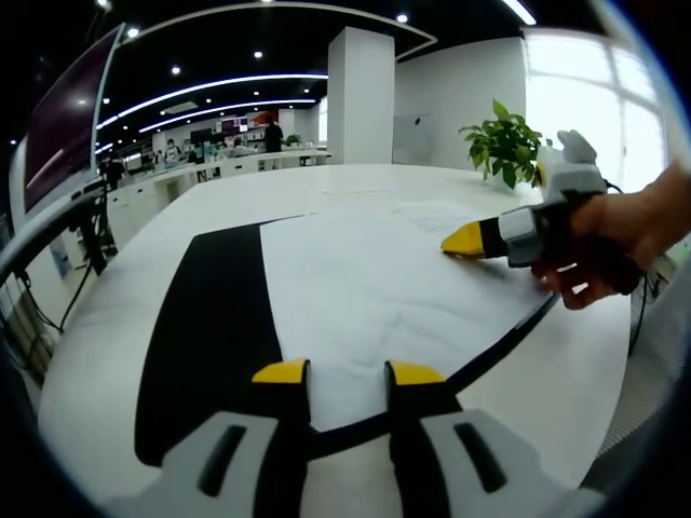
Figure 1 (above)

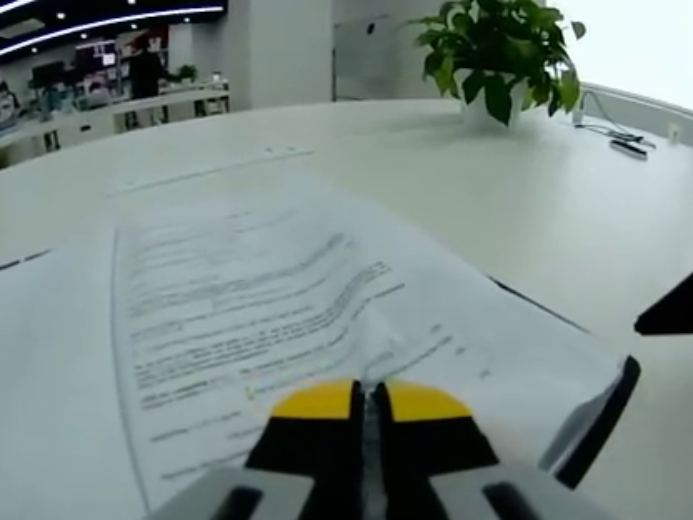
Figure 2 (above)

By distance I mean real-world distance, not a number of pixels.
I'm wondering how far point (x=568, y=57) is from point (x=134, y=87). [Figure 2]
4.345 metres
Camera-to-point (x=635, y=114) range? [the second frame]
1.387 metres
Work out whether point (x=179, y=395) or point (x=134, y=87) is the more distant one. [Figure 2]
point (x=134, y=87)
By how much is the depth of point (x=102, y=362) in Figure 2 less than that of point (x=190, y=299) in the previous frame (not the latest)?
0.042 metres
